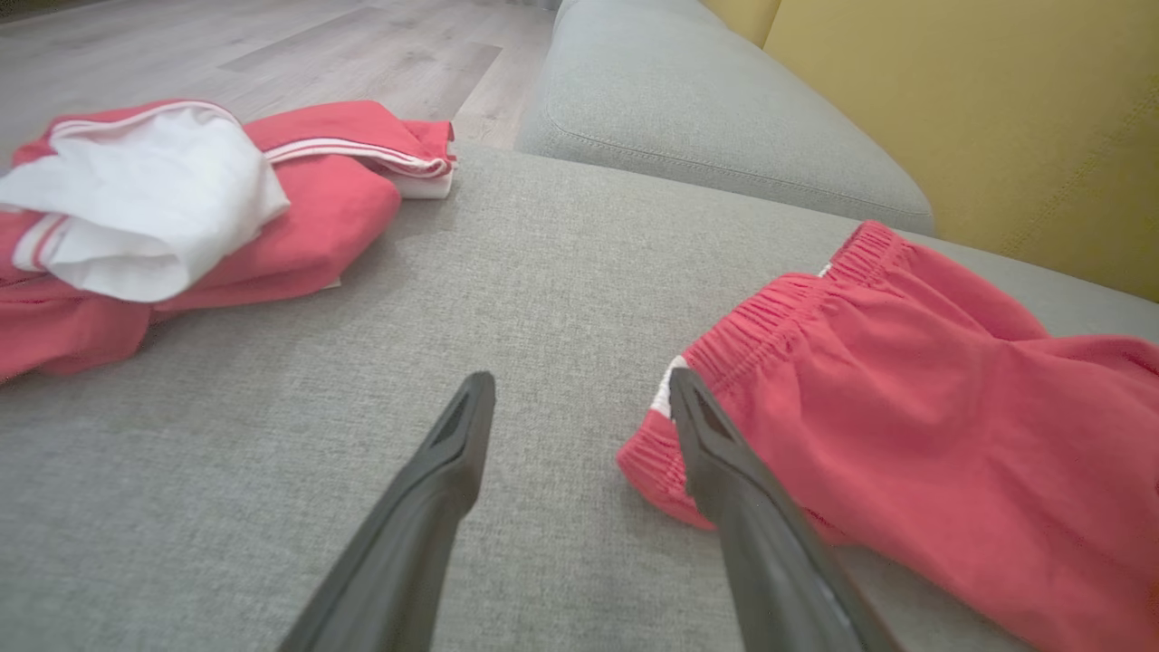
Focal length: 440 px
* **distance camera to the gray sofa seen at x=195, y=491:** 12.5 centimeters
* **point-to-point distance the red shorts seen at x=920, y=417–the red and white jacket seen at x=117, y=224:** 24.6 centimeters
